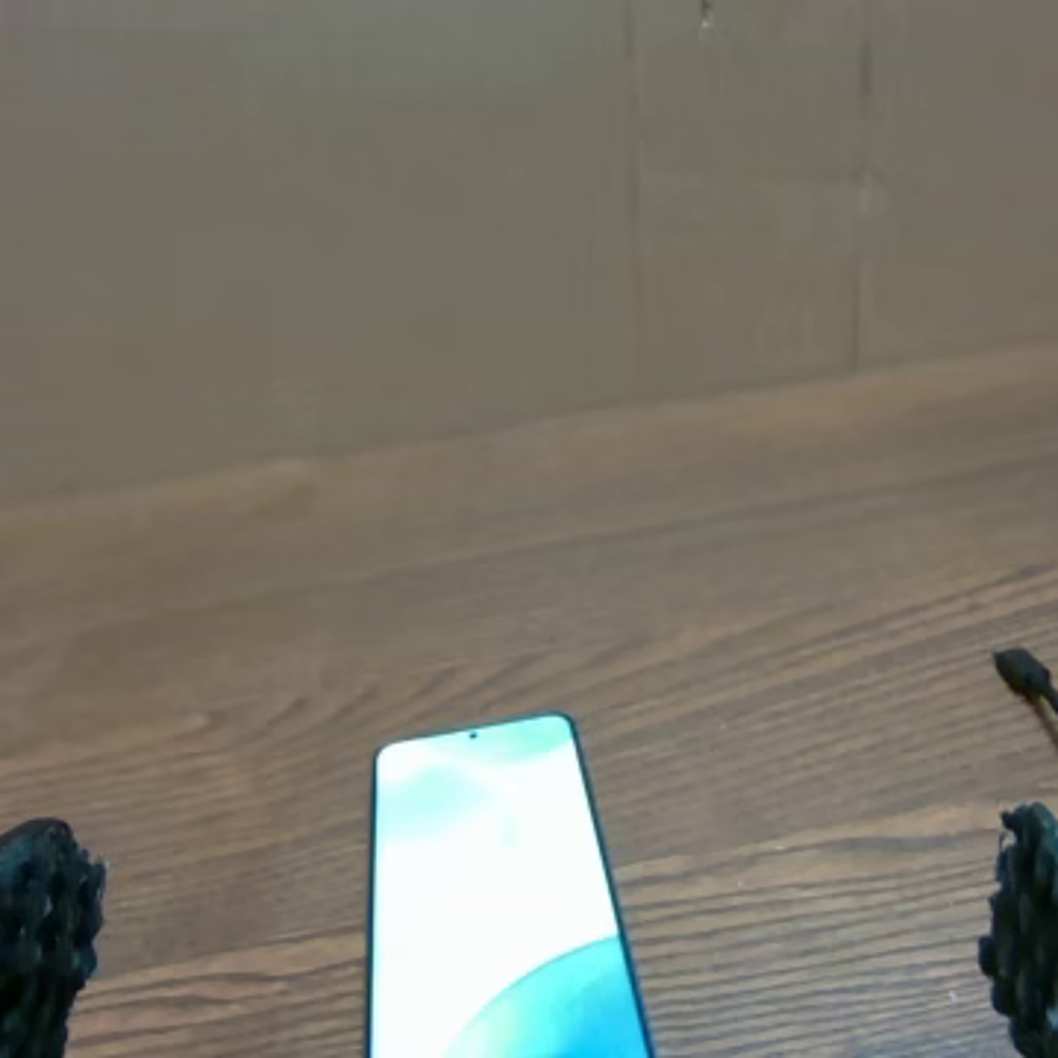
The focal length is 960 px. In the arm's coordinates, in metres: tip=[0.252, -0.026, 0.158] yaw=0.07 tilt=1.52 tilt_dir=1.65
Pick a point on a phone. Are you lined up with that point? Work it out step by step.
Phone: at (501, 965)
Spot straight below the gripper: below the picture
Offset right in the picture ~ -0.027 m
Offset up in the picture ~ 0.108 m
Picture right, in the arm's axes = (cos(yaw), sin(yaw)) = (cos(0.07), sin(0.07)) = (0.998, 0.070)
Picture up, in the arm's axes = (-sin(yaw), cos(yaw)) = (-0.070, 0.998)
Move = offset right * picture right + offset up * picture up = -0.027 * (0.998, 0.070) + 0.108 * (-0.070, 0.998) = (-0.035, 0.106) m
Goal = tip + move = (0.252, -0.026) + (-0.035, 0.106) = (0.217, 0.080) m
Distance to move = sqrt((-0.035)**2 + 0.106**2) = 0.112 m
Lined up (within 0.02 m)? 0.112 >= 0.02, so no
